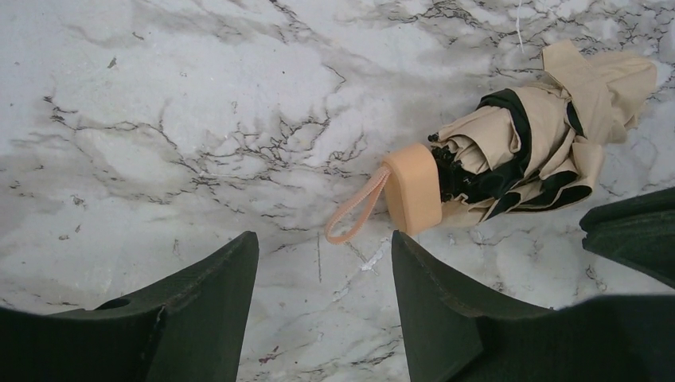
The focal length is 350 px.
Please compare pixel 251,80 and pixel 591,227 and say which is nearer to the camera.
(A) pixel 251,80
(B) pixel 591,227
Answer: B
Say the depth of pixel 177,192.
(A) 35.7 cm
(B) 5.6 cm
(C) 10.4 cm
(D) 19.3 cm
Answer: D
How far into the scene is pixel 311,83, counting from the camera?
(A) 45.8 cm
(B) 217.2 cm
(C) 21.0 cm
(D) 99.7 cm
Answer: C
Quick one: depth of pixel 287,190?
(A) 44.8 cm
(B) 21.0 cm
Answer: B
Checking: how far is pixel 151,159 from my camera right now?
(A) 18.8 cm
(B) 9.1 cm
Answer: A
